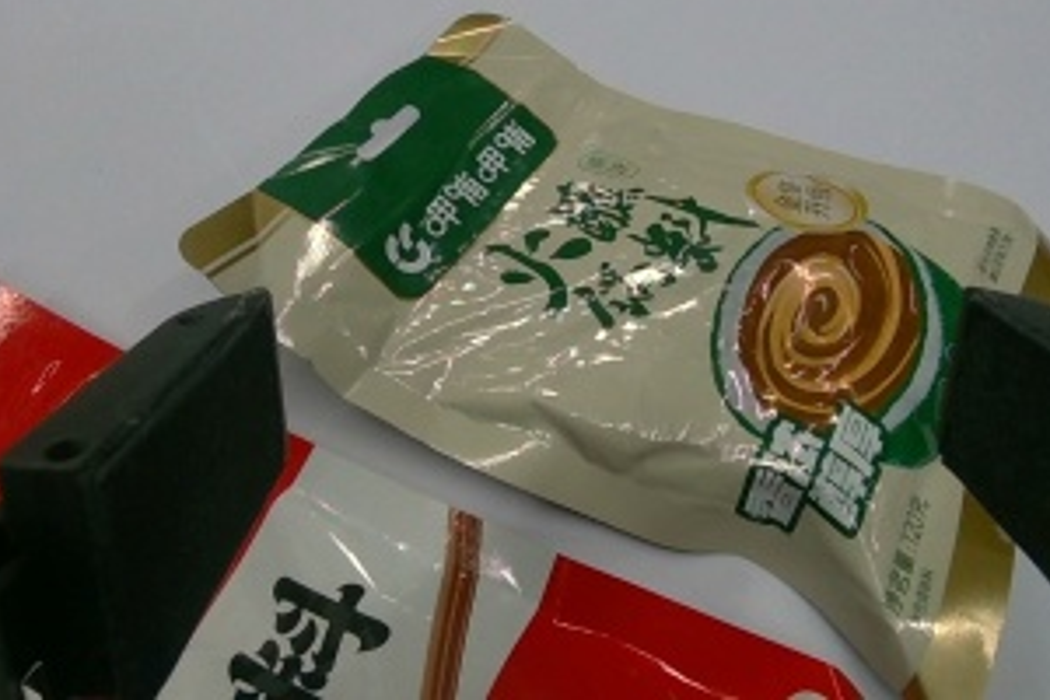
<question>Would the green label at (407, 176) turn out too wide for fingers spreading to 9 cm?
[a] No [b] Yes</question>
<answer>a</answer>
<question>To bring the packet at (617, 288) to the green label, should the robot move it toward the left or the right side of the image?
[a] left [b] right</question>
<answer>a</answer>
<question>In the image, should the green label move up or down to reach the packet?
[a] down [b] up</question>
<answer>a</answer>
